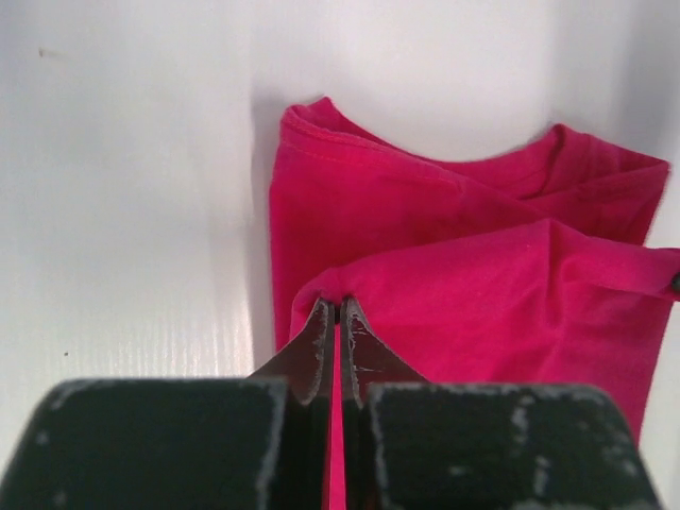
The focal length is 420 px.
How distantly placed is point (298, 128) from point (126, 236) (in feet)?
0.269

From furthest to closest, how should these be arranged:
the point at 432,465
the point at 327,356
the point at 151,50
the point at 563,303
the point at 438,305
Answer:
the point at 563,303 > the point at 438,305 > the point at 151,50 > the point at 327,356 > the point at 432,465

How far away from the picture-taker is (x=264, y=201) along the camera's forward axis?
182 millimetres

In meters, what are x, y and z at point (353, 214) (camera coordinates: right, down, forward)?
(0.005, -0.020, 0.197)

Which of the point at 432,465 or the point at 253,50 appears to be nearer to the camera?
the point at 432,465

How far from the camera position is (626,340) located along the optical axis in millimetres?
261

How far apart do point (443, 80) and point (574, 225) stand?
119mm

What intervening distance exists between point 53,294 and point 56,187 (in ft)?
0.133

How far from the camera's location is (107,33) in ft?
0.498

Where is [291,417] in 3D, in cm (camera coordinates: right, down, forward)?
(-0.5, 1.6, 4.1)

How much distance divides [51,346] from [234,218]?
3.39 inches

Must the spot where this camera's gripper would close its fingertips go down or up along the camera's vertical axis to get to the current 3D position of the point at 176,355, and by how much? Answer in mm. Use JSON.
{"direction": "down", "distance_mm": 25}

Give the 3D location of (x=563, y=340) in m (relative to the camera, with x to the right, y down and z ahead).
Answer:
(0.132, 0.051, 0.244)

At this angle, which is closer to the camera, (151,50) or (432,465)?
(432,465)

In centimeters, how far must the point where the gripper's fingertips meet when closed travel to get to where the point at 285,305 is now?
4.6

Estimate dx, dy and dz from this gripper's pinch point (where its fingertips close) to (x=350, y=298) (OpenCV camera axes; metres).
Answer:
(0.005, -0.003, -0.005)

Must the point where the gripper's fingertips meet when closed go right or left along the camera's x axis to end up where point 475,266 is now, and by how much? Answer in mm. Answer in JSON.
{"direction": "right", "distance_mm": 64}

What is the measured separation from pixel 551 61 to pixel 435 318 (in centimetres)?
15.5

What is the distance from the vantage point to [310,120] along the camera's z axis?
18.0 centimetres

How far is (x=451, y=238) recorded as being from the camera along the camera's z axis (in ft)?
0.710

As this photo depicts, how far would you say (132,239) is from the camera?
0.166 meters

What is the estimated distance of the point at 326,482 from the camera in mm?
70

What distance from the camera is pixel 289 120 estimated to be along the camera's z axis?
6.85 inches

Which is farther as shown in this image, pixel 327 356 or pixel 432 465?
pixel 327 356

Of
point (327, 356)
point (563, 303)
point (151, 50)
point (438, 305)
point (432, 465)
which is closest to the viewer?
point (432, 465)

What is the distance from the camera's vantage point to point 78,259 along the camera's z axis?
15.9 centimetres
